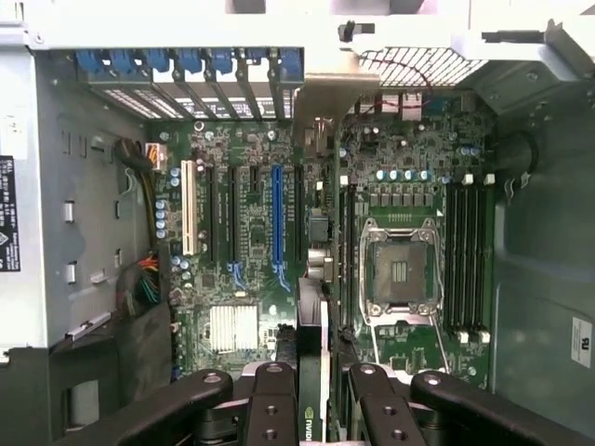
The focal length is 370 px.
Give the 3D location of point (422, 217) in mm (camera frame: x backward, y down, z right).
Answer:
(-347, -9, 119)

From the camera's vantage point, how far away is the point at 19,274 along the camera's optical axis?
0.201 meters

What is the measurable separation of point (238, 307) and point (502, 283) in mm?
247

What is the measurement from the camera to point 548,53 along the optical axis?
0.208 meters

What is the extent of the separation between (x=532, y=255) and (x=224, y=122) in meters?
0.289

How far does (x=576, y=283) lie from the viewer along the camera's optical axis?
0.788ft

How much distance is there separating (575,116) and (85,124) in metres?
0.326

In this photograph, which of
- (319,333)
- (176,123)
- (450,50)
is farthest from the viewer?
(176,123)

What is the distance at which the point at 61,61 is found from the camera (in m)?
0.216

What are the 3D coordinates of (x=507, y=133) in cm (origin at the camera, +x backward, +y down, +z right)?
(-32.3, -8.4, 18.7)

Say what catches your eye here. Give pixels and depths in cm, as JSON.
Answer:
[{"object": "blue retaining clips", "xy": [187, 63], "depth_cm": 22.0}, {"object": "motherboard", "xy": [233, 186], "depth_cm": 34.2}, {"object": "CPU socket", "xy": [399, 269], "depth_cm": 34.8}]

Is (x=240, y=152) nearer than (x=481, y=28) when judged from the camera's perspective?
No

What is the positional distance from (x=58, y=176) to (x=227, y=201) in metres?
0.150

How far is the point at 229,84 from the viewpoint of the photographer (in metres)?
0.242

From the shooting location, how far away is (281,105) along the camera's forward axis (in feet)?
0.948

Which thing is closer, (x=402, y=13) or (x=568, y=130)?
(x=568, y=130)

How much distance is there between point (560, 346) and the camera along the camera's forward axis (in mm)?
260

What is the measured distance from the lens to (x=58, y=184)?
0.215m
